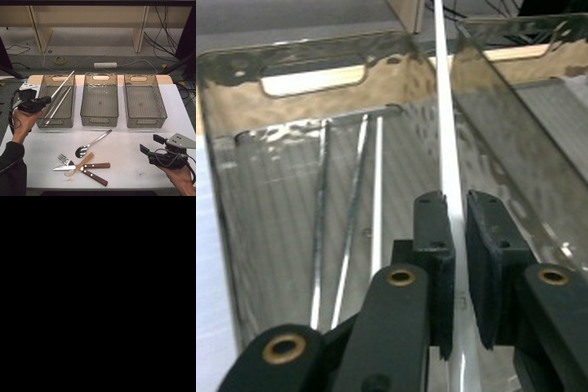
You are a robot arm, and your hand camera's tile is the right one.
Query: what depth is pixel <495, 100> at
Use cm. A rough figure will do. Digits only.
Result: 27
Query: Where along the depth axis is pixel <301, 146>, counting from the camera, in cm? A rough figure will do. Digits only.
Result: 30
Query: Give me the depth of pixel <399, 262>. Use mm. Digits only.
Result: 83
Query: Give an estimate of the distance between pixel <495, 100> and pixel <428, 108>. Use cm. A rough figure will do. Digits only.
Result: 5
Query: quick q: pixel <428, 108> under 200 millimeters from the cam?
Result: no
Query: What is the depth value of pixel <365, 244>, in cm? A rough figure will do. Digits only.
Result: 25
